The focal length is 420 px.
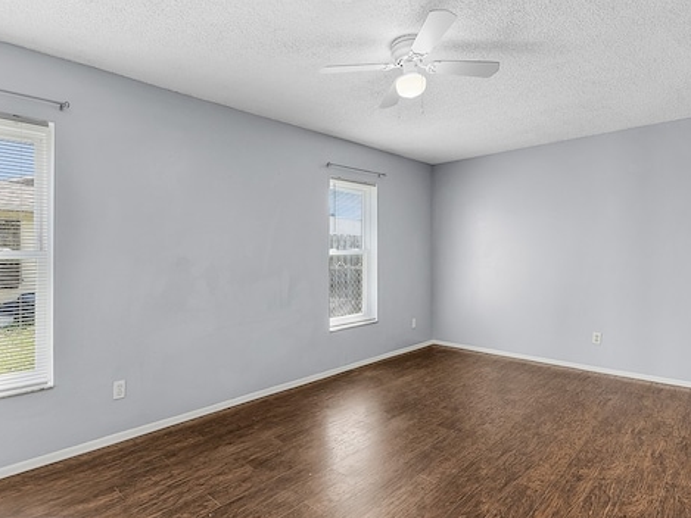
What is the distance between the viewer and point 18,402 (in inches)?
93.8

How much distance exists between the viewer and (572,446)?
2815 millimetres

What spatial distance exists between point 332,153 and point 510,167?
225 cm

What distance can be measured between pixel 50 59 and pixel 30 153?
0.61m

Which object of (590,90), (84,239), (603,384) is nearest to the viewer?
(84,239)

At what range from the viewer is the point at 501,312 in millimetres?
5247

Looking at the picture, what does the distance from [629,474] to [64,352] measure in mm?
3471

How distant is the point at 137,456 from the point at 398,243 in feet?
12.1

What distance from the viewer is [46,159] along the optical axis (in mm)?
2554

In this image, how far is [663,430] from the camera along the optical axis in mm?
3076

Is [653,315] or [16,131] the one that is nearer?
[16,131]

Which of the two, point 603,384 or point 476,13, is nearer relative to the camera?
point 476,13

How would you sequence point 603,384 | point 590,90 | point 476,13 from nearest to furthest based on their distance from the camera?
1. point 476,13
2. point 590,90
3. point 603,384

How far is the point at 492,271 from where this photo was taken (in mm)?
5335

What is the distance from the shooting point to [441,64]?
7.60 feet

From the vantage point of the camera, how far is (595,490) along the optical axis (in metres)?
2.28

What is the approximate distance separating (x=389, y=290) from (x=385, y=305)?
20cm

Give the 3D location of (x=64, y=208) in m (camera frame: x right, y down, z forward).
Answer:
(-1.77, -0.32, 2.59)

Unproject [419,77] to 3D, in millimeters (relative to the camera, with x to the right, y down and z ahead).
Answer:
(398, -990, 2321)

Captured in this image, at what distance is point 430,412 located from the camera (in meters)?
3.39

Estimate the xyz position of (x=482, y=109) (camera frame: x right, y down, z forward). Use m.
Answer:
(1.18, -1.29, 3.69)

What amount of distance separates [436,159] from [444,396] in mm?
3135

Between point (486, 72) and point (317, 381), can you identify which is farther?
point (317, 381)
